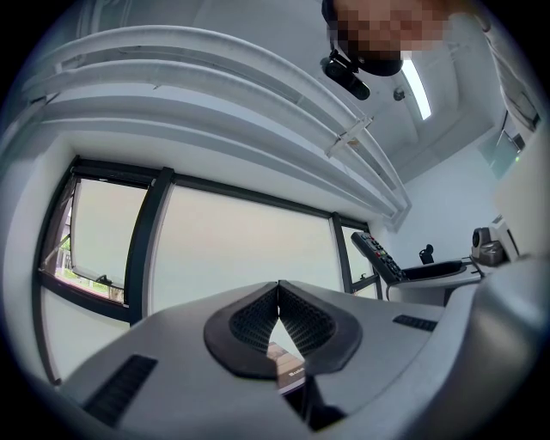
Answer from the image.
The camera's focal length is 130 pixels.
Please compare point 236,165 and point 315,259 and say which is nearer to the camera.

point 236,165

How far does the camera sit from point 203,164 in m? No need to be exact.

0.72 m

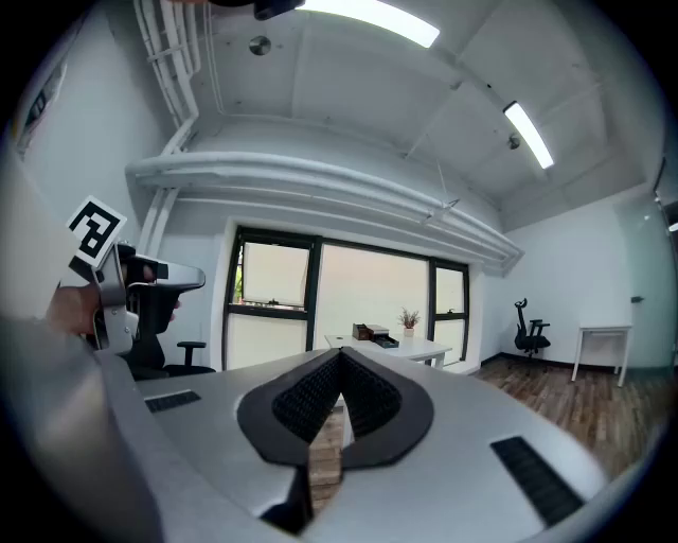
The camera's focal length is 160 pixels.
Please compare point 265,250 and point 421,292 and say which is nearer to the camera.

point 265,250

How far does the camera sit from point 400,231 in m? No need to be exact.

1.80 m

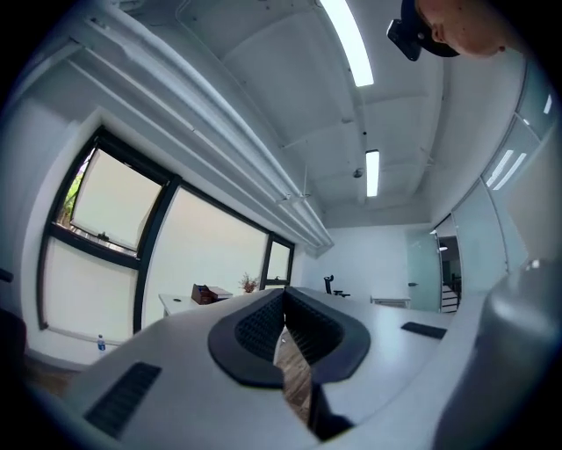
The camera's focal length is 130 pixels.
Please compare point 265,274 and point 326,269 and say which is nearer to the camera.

point 265,274

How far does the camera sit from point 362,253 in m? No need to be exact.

3.07 m

